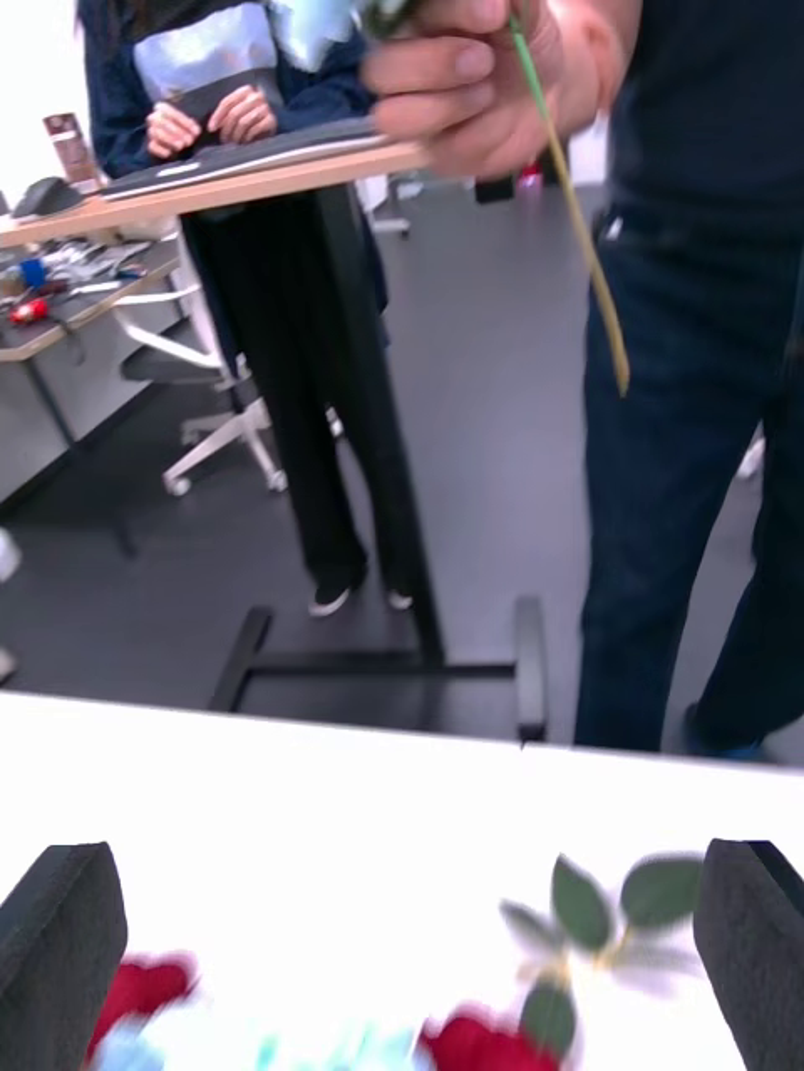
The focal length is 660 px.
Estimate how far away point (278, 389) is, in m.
1.406
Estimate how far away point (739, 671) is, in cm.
100.5
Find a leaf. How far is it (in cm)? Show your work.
Pixel: (577, 901)
Edge pixels: (558, 917), (600, 892)
Apparent size = √((600 − 558)² + (917 − 892)²) = 49 px
True size ≈ 2.9 cm
Distance = focal length × true size ÷ apparent size = 660 × 2.9 ÷ 49 = 39.1 cm
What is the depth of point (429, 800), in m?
0.469
